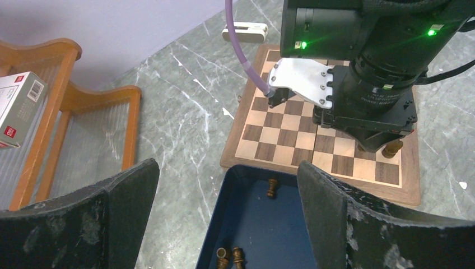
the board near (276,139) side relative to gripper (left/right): right
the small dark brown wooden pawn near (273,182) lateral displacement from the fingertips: right 6 cm
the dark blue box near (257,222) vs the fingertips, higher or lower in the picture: lower
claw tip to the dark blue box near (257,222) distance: 24 cm
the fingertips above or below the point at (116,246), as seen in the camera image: above
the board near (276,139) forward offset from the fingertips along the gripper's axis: 17 cm
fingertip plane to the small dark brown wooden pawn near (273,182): 10 cm
